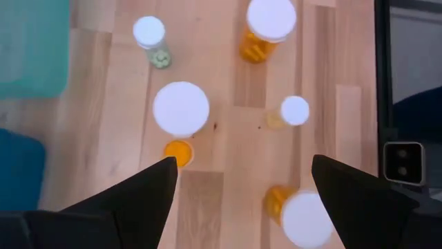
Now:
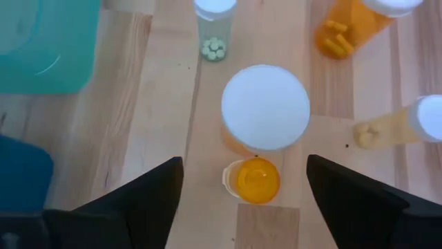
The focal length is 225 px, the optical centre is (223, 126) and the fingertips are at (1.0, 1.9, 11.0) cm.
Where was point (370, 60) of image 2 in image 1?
[280, 62]
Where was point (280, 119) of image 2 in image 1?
[190, 117]
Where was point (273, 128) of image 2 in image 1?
[185, 123]
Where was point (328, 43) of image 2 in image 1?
[247, 51]
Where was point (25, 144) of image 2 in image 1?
[22, 137]
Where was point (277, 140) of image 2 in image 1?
[188, 129]
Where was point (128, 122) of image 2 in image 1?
[99, 117]
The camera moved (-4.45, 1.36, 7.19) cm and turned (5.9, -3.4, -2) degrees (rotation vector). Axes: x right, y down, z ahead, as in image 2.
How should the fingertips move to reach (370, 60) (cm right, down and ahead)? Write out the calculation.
Same point in image 1: (280, 62)
Lens distortion: small
Corrected for the turn = (280, 62) rotated by (-5.9, 3.4, 2) degrees = (295, 88)
Shift in x = 295 - 370 = -75 px
Pixels from centre = 295 - 223 = 72 px
Depth = (focal length × move right - pixels from centre × move ahead) / shift = (225 × (-4.45) - 72 × 7.19) / (-75) = (-1001.25 - 517.68) / (-75) = -1518.93 / (-75) = 20.3 cm
Right of the camera ≈ 13.5 cm
Down from the camera ≈ -6.1 cm
Offset = (right, down, depth) - fingertips = (13.5, -6.1, 20.3) - (1.0, 1.9, 11.0) = (12.5, -8.0, 9.3) cm
Between the fingers? no
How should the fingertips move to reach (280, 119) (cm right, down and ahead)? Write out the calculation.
Same point in image 1: (190, 117)
Lens distortion: small
Corrected for the turn = (190, 117) rotated by (-5.9, 3.4, 2) degrees = (203, 139)
Shift in x = 203 - 280 = -77 px
Pixels from centre = 203 - 223 = -20 px
Depth = (focal length × move right - pixels from centre × move ahead) / shift = (225 × (-4.45) - (-20) × 7.19) / (-77) = (-1001.25 - (-143.8)) / (-77) = -857.45 / (-77) = 11.1 cm
Right of the camera = (x - centre x) × depth / focal length = (280 - 223) × 11.1 / 225 = 2.8 cm
Down from the camera = (y - centre y) × depth / focal length = (119 - 126) × 11.1 / 225 = -0.3 cm
Offset = (right, down, depth) - fingertips = (2.8, -0.3, 11.1) - (1.0, 1.9, 11.0) = (1.8, -2.2, 0.1) cm
Between the fingers? no
